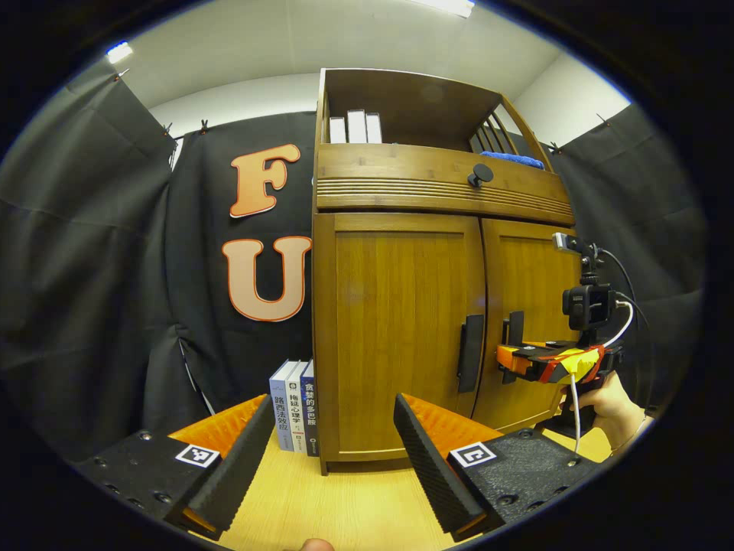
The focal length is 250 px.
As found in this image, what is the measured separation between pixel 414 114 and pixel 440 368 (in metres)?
0.887

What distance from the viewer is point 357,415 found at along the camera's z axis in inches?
13.60

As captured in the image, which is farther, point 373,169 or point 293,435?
point 293,435

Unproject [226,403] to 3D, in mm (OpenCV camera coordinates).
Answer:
(-565, 612, 764)

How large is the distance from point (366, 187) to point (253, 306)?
0.617 metres

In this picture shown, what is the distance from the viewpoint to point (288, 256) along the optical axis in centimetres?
76.4

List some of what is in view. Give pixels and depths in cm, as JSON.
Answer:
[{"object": "wooden shoe cabinet", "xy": [399, 329], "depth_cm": 36.0}, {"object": "blue cloth", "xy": [511, 158], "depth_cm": 43.8}, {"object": "round knob", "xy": [480, 174], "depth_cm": 35.0}]

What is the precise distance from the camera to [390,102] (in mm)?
630

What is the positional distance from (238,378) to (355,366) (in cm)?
71.3

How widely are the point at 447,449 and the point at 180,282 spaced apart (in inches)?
37.23

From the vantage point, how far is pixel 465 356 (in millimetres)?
331

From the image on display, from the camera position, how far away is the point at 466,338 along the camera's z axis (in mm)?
333

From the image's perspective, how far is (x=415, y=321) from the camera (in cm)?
36.3

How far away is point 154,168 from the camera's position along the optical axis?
1.964ft

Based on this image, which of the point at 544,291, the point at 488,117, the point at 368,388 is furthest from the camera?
the point at 488,117

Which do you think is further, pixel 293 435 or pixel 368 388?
pixel 293 435

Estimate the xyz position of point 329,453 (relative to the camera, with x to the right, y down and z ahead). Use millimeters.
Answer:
(-57, 377, 339)

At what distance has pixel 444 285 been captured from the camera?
0.372m
